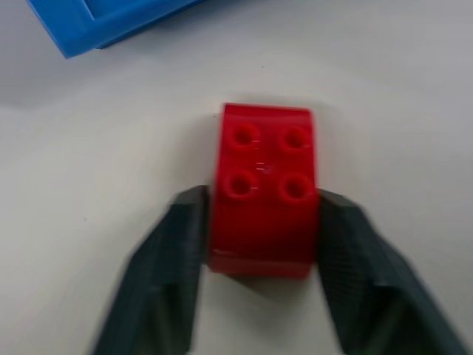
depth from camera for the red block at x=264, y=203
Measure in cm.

Roughly 8.7 centimetres.

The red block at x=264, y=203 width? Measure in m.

Best guess: 0.031 metres.

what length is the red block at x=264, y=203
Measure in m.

Around 0.056 metres, longest side.

